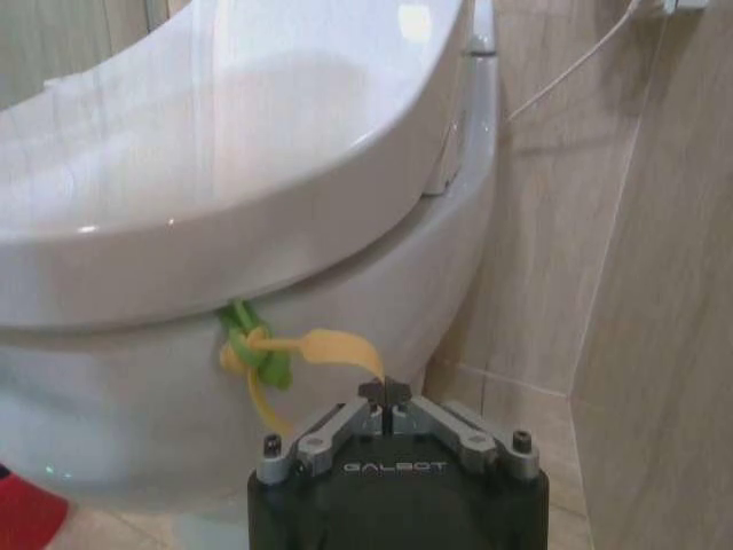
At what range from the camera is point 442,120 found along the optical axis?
1.272 feet

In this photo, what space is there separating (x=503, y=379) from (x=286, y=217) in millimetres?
754

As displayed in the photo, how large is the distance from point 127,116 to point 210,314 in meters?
0.17

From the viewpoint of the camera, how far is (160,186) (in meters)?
0.21

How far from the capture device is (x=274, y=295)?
0.23 metres

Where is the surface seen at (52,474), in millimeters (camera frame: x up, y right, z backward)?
(-85, -181, -211)

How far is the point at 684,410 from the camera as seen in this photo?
16.21 inches

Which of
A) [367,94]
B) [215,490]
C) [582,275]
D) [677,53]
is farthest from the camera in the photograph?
[582,275]

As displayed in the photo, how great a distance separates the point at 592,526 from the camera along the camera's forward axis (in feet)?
1.95

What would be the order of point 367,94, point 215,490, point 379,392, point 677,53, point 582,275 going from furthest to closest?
1. point 582,275
2. point 677,53
3. point 367,94
4. point 215,490
5. point 379,392

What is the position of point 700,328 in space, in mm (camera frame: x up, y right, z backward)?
(-42, 368, -405)

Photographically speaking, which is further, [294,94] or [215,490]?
[294,94]

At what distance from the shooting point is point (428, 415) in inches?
5.95

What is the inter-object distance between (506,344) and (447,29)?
1.917 feet

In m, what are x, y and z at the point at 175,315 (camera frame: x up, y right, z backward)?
(-0.015, -0.103, -0.198)

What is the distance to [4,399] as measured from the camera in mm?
193

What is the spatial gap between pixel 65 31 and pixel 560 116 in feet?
4.19

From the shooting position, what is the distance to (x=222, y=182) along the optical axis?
0.689ft

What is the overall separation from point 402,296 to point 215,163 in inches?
6.78

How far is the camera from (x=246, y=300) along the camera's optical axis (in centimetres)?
21.7

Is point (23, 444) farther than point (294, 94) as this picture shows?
No

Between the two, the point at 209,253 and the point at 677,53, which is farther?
the point at 677,53

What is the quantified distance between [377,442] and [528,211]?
0.71m
